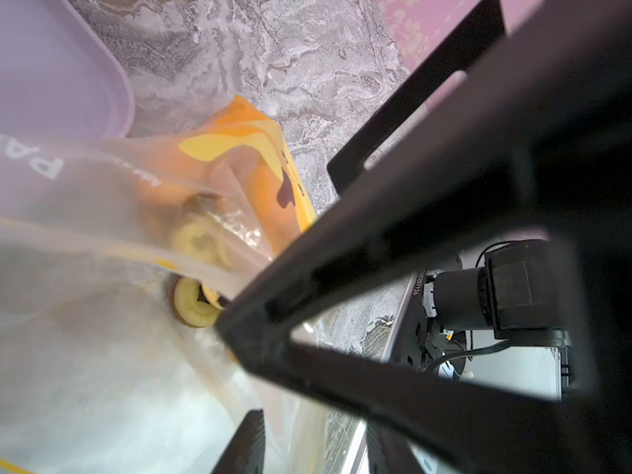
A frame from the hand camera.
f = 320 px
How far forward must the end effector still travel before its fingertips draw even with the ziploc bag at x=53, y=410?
about 0.031 m

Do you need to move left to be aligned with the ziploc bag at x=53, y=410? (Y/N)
Y

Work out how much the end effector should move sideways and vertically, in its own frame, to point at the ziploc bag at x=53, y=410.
left: 0.115 m, down: 0.037 m

